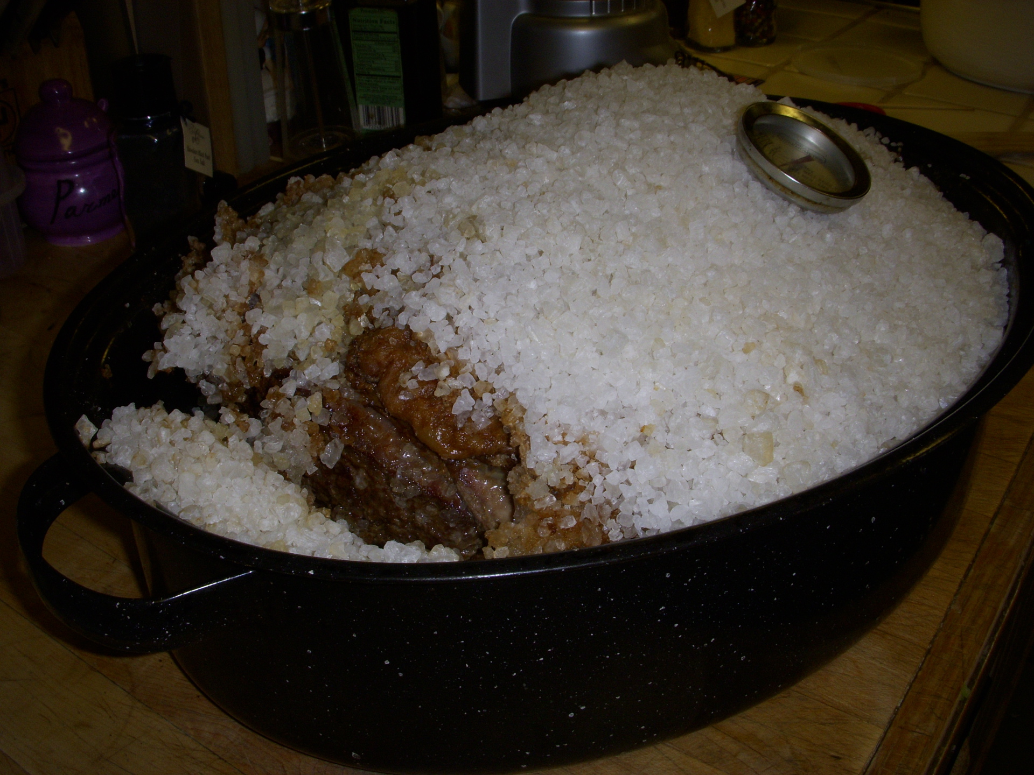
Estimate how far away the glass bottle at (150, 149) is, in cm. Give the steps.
Edges: (143, 54), (167, 225)
Physical span ≈ 10.5 cm
Span in the image = √((167 − 143)² + (225 − 54)²) = 173 px
Focal length ≈ 1130 px
Depth = focal length × physical span ÷ span in the image = 1130 × 10.5 ÷ 173 = 68.6 cm
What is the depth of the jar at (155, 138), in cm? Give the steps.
Edges: (142, 53), (166, 226)
Physical span ≈ 10.6 cm
Span in the image = √((166 − 142)² + (226 − 53)²) = 175 px
Depth = focal length × physical span ÷ span in the image = 1130 × 10.6 ÷ 175 = 68.4 cm
